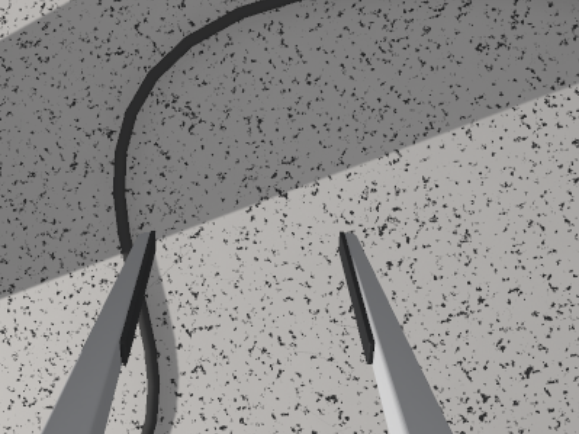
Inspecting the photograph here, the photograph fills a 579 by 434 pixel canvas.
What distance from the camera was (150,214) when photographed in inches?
10.41

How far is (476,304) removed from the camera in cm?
25.8

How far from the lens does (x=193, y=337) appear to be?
0.266m

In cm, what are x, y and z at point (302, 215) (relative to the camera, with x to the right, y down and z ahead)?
(0.5, -0.1, 26.1)

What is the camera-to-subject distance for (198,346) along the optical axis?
26.6cm

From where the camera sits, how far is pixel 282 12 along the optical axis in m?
0.257

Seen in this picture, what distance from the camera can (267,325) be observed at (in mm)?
264

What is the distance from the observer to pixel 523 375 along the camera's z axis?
0.848 feet

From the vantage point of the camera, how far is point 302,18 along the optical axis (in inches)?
10.10

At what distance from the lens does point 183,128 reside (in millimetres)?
262

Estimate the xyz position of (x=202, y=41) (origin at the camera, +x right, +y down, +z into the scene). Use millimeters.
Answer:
(-38, -77, 260)
